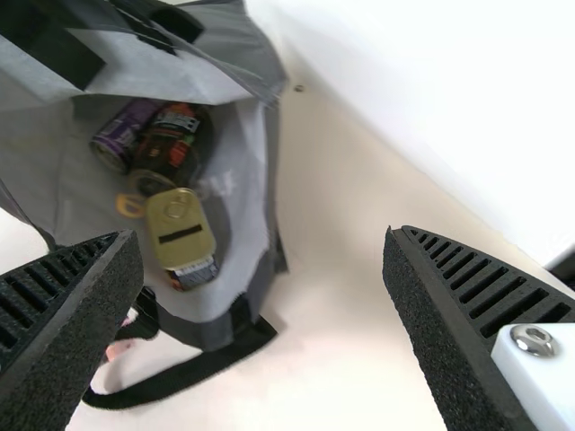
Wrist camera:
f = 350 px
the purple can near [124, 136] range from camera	42.6 cm
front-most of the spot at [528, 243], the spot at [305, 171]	The spot at [528, 243]
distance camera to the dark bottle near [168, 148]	39.5 cm
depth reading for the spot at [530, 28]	26.6 cm
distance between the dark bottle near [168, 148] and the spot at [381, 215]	25.5 cm
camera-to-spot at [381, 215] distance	41.2 cm
